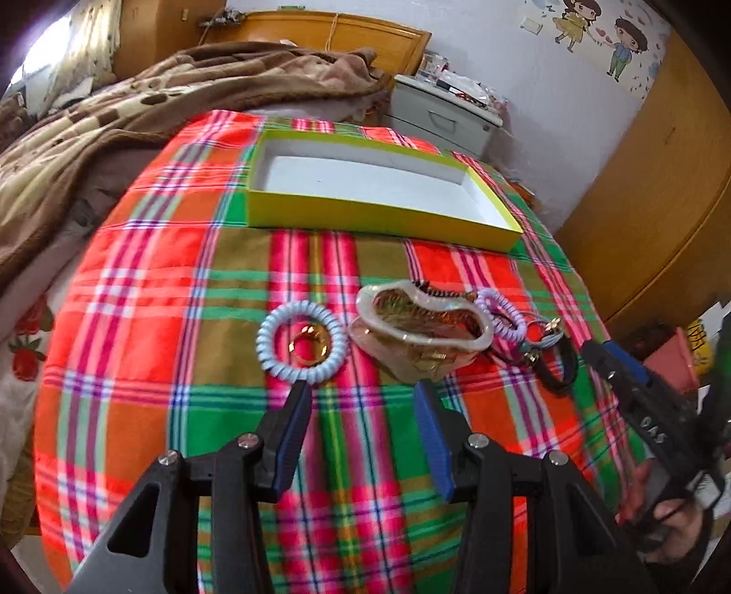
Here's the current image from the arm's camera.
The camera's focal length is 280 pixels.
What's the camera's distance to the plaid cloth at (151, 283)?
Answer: 153 millimeters
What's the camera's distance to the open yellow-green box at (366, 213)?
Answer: 216 millimeters
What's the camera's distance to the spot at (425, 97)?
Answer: 737 millimeters
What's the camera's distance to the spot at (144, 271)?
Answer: 156 millimeters
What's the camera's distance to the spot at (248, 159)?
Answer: 269 millimeters
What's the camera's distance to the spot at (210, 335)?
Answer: 148 millimeters
